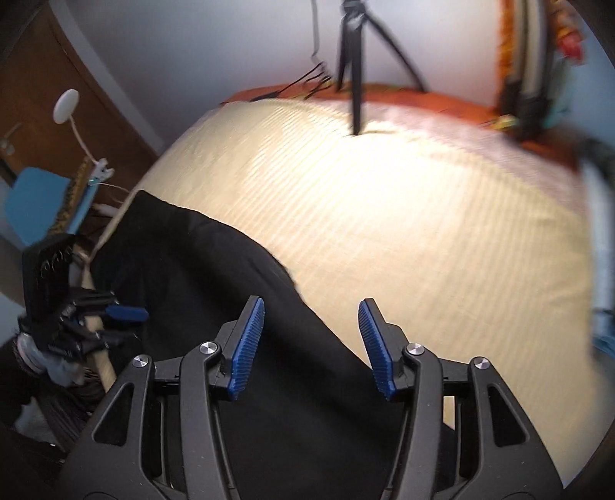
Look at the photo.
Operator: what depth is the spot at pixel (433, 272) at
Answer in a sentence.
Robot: The spot at pixel (433, 272) sits about 15.9 cm away.
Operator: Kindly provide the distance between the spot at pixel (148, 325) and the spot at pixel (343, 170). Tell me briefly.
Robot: Approximately 27.7 cm.
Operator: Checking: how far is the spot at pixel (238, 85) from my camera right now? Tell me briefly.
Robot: Estimated at 53.2 cm.
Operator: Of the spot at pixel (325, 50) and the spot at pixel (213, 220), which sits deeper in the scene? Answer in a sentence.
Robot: The spot at pixel (325, 50) is farther.
